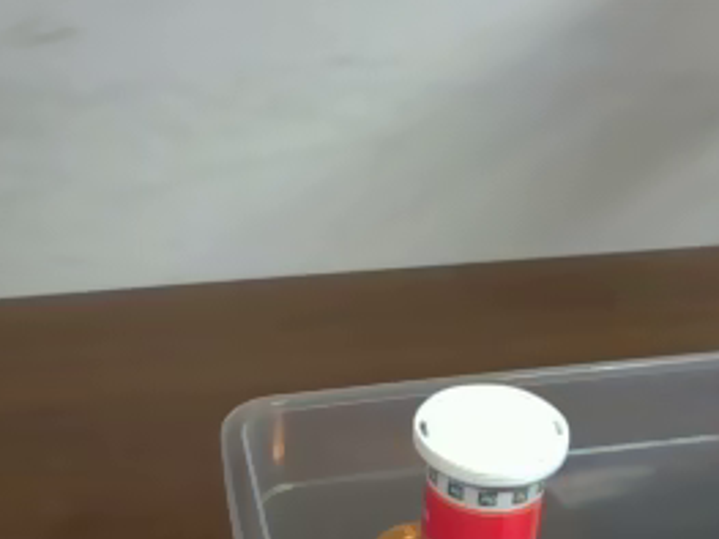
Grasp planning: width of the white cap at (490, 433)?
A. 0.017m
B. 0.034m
B
